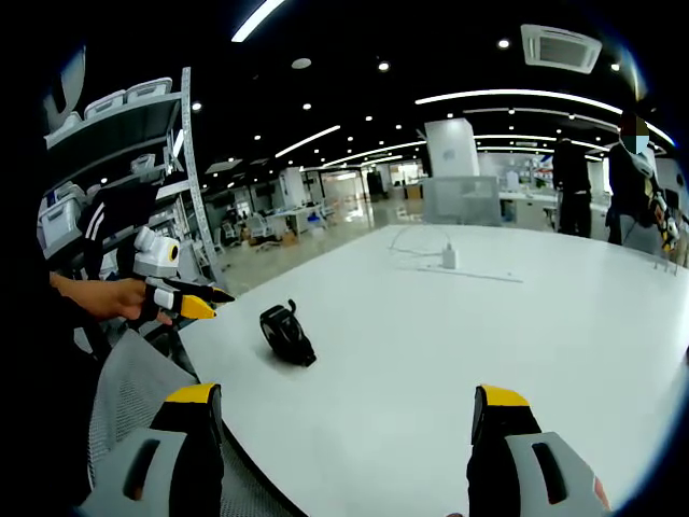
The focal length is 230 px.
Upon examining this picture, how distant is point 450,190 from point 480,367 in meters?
1.097

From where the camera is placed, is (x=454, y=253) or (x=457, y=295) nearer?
(x=457, y=295)

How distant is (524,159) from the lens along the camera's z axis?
3.790 metres

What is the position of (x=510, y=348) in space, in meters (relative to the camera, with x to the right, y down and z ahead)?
(0.249, 0.111, 0.270)

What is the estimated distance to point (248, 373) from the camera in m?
0.336

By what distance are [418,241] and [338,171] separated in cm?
449.0

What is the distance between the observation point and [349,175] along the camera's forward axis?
4744 millimetres

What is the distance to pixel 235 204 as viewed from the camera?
15.571 ft

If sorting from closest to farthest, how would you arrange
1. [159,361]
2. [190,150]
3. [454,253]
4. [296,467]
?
[296,467], [159,361], [454,253], [190,150]

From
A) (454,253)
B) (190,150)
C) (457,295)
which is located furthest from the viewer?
(190,150)

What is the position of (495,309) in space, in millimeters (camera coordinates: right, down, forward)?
(284, 66, 367)

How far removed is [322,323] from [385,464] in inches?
12.06

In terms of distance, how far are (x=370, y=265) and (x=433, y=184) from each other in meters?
0.771

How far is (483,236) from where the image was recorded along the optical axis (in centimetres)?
79.3

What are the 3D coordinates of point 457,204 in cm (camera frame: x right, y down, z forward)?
(59.2, -38.4, 108.6)

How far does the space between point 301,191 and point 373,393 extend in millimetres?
5226

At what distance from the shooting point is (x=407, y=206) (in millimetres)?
4467

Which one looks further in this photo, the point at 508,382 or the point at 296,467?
the point at 508,382

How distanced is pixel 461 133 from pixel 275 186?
171.66 inches

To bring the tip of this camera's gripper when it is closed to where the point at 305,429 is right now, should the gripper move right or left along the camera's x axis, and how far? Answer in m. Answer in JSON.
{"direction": "left", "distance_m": 0.054}

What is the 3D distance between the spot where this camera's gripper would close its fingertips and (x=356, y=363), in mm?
213

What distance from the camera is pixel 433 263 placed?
2.084 ft

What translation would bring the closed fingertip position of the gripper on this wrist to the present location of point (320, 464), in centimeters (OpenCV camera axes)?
(-3.2, 13.8, 5.3)

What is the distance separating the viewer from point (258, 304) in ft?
1.913

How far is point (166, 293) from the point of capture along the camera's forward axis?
0.236 metres

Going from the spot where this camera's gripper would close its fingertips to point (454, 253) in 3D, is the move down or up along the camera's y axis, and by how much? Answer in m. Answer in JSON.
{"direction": "up", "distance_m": 0.118}

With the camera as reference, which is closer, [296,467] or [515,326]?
[296,467]
